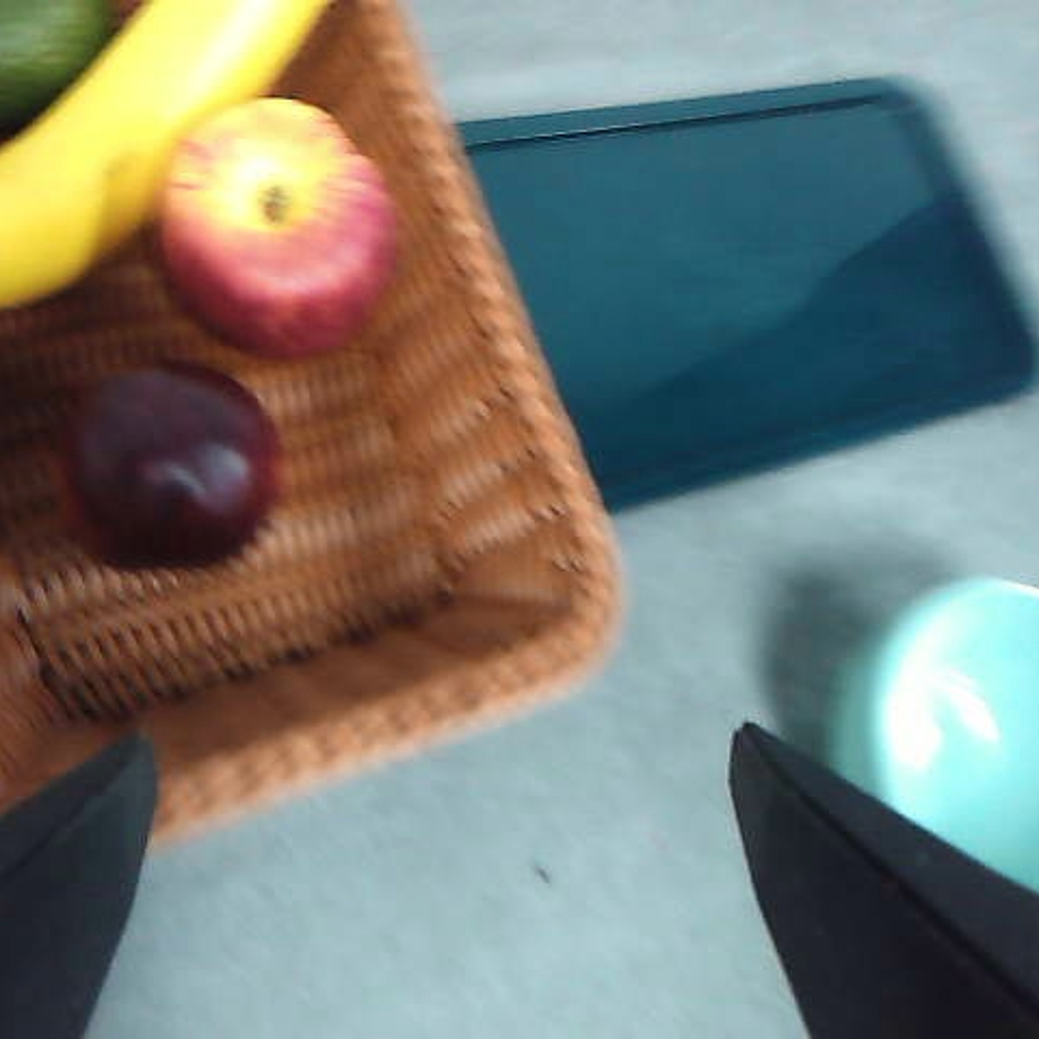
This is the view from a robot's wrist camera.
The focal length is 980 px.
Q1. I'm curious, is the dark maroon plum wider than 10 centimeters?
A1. Nope

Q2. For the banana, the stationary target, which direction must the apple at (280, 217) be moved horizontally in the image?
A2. Left

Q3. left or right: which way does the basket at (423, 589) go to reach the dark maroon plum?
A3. Left

